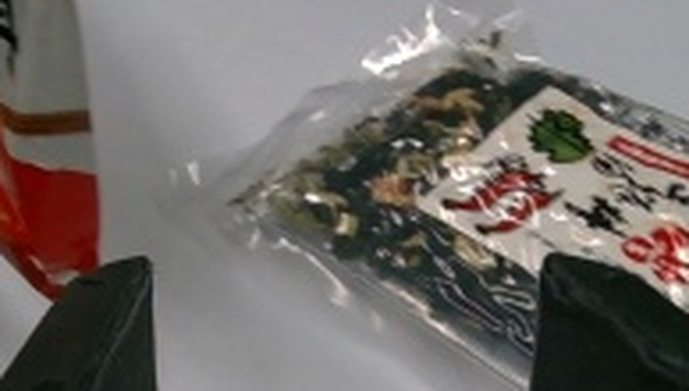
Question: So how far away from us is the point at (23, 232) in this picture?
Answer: 21.0 cm

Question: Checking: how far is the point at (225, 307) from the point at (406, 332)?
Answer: 6.4 cm

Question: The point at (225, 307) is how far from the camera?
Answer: 27.0 cm

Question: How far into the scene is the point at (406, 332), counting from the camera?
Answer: 26.1 cm

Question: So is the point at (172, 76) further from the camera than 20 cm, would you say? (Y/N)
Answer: Y

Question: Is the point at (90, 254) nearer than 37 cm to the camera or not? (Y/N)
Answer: Y

